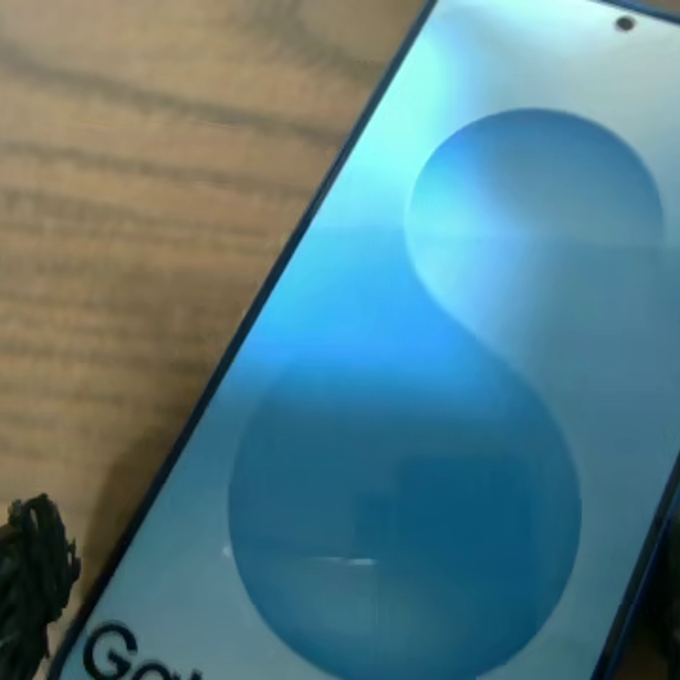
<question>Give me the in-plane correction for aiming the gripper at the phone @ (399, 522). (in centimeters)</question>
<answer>right by 0.7 / up by 0.6</answer>
